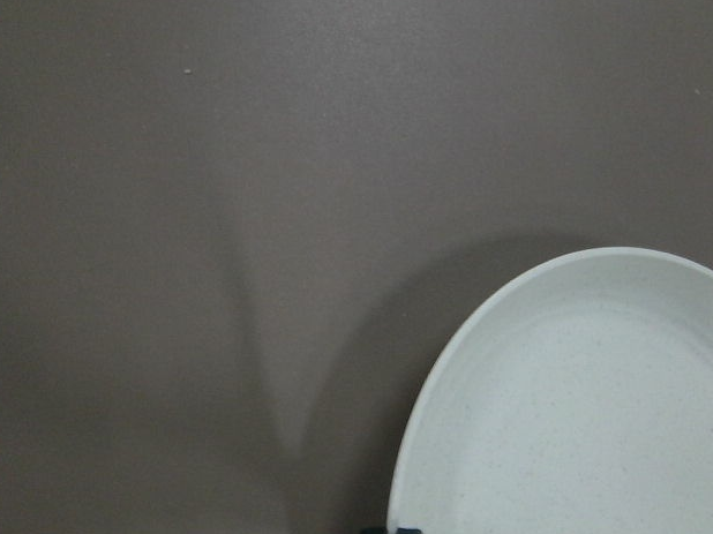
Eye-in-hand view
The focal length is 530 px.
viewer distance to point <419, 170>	8 in
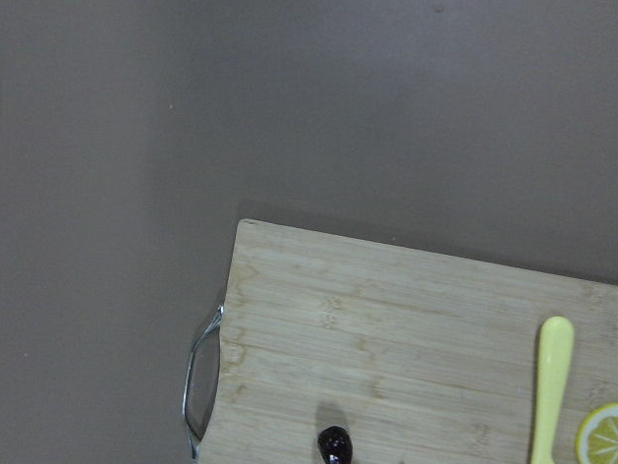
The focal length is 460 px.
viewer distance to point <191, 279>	13 in
